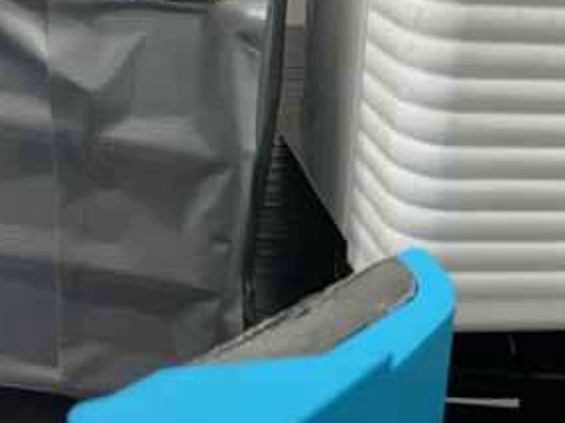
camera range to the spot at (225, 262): 21.9 cm
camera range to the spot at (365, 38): 20.6 cm
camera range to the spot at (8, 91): 20.4 cm
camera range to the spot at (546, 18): 17.5 cm
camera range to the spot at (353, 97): 22.2 cm
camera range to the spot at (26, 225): 21.9 cm
